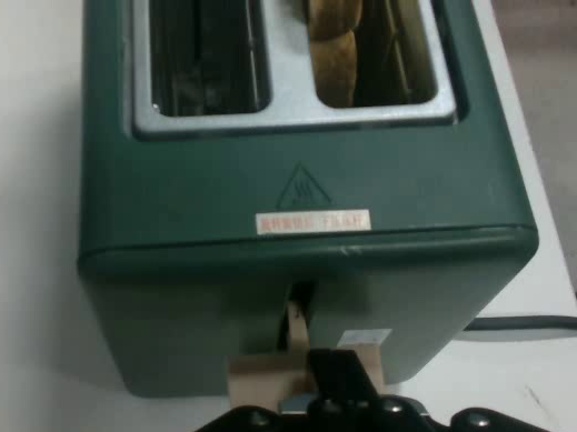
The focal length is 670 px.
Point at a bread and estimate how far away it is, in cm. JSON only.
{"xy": [338, 56], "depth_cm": 22.2}
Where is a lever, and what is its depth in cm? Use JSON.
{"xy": [260, 383], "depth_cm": 18.9}
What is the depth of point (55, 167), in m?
0.38
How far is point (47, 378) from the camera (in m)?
0.33
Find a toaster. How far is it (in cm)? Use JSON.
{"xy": [311, 279], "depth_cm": 18.7}
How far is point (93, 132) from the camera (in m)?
0.20
